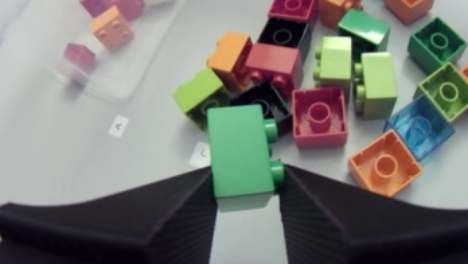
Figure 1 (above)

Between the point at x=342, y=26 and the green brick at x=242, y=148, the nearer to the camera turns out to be the green brick at x=242, y=148.
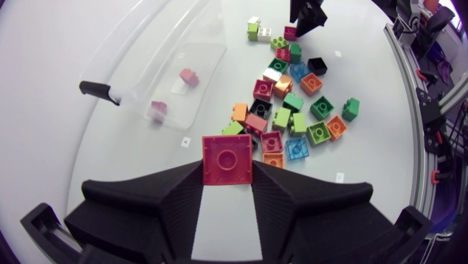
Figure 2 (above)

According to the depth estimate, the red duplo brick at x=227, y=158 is 0.105 m from the camera.
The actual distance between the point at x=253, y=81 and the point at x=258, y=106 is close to 0.074 m.
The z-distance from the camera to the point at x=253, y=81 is 0.322 m.
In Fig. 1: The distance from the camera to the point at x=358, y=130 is 0.185 m.
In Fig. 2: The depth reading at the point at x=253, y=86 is 0.318 m.
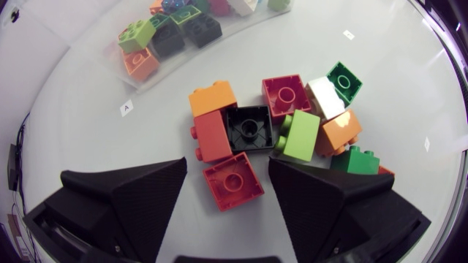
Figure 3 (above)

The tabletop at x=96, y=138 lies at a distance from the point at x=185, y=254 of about 0.165 m.
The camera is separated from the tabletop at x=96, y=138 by 0.157 m.
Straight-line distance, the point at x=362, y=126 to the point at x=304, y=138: 0.085 m.
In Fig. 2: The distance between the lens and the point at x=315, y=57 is 0.319 m.
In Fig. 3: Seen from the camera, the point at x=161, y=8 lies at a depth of 0.096 m.
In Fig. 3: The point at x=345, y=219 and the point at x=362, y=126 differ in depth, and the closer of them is the point at x=345, y=219.
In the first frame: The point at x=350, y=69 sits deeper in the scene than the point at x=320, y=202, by 0.106 m.
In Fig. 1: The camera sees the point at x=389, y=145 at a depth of 0.162 m.
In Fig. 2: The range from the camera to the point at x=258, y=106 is 0.279 m.
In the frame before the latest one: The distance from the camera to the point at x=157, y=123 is 0.327 m.
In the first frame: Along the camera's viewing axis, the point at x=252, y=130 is 0.105 m out.
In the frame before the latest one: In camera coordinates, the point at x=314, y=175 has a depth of 0.247 m.
